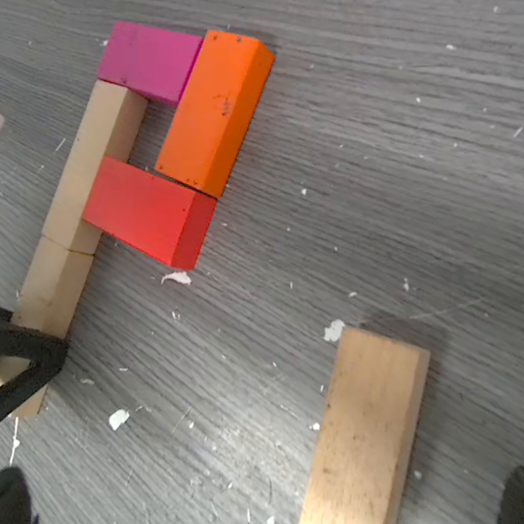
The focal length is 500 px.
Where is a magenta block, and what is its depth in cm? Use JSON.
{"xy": [150, 61], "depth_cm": 22.5}
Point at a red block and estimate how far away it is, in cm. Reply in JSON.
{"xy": [150, 212], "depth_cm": 20.5}
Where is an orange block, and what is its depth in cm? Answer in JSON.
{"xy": [214, 110], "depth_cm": 19.8}
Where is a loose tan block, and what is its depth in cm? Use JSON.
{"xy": [358, 482], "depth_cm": 14.0}
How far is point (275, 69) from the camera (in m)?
0.206
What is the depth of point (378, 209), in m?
0.170
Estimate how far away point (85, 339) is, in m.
0.231
